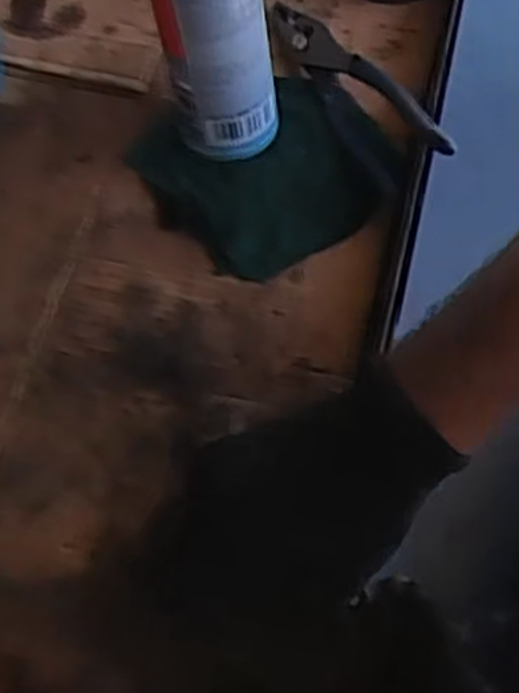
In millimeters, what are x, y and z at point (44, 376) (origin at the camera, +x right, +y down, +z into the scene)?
(-131, 18, 570)

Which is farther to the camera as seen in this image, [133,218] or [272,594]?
[133,218]

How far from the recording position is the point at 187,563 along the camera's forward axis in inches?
20.31

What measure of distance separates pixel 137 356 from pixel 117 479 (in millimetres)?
81

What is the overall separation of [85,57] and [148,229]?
0.532 ft

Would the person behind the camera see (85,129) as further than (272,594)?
Yes

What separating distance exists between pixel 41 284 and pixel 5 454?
119mm

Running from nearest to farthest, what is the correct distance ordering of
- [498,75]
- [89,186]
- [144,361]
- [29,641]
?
[29,641] → [144,361] → [89,186] → [498,75]

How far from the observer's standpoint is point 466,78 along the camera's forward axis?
1897mm

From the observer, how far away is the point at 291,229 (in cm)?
61.2

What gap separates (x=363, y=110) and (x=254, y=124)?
0.303 ft

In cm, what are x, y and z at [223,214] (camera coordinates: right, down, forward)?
(-2.3, -8.6, 61.1)

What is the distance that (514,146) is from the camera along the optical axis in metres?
1.929

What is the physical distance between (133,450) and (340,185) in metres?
0.221

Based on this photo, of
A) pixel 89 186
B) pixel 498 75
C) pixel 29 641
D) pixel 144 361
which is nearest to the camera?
pixel 29 641

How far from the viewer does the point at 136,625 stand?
1.640 feet

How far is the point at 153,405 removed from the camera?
1.833 ft

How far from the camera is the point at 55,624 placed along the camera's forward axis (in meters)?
0.503

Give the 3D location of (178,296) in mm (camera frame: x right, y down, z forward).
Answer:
(-51, -31, 593)

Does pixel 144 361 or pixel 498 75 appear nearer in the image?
pixel 144 361

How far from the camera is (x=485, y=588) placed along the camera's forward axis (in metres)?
1.076

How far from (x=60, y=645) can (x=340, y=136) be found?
36.8cm

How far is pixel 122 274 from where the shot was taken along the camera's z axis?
60.3 centimetres
